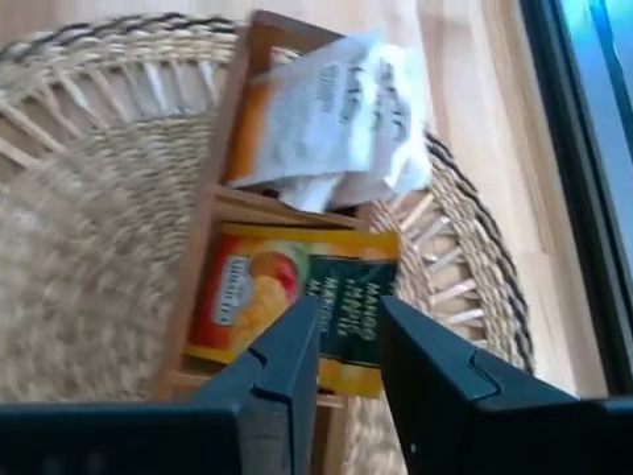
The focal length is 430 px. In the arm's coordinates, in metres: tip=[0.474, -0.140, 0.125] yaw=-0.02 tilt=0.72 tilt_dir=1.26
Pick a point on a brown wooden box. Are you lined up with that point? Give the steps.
Brown wooden box: pixel (272, 32)
Where the gripper would land if lowered straight down: (278, 346)
Error right in the image ≈ -0.018 m
Error up in the image ≈ 0.139 m
Image right, in the arm's axes = (cos(yaw), sin(yaw)) = (cos(-0.02), sin(-0.02)) = (1.000, -0.020)
Image up, in the arm's axes = (-sin(yaw), cos(yaw)) = (0.020, 1.000)
Move = error right · image right + error up · image up = -0.018 · (1.000, -0.020) + 0.139 · (0.020, 1.000) = (-0.015, 0.139) m
New position = tip + move = (0.474, -0.140) + (-0.015, 0.139) = (0.459, -0.001) m
Length of the move = √((-0.015)² + 0.139²) = 0.140 m
Lined up (within 0.02 m)? 0.140 ≥ 0.02, so no
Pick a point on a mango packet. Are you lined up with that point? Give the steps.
Mango packet: pixel (277, 264)
Where the gripper would land if lowered straight down: (278, 346)
Error right in the image ≈ -0.010 m
Error up in the image ≈ 0.031 m
Image right, in the arm's axes = (cos(yaw), sin(yaw)) = (cos(-0.02), sin(-0.02)) = (1.000, -0.020)
Image up, in the arm's axes = (-sin(yaw), cos(yaw)) = (0.020, 1.000)
Move = error right · image right + error up · image up = -0.010 · (1.000, -0.020) + 0.031 · (0.020, 1.000) = (-0.009, 0.031) m
New position = tip + move = (0.474, -0.140) + (-0.009, 0.031) = (0.465, -0.109) m
Length of the move = √((-0.009)² + 0.031²) = 0.032 m
Lined up (within 0.02 m)? 0.032 ≥ 0.02, so no
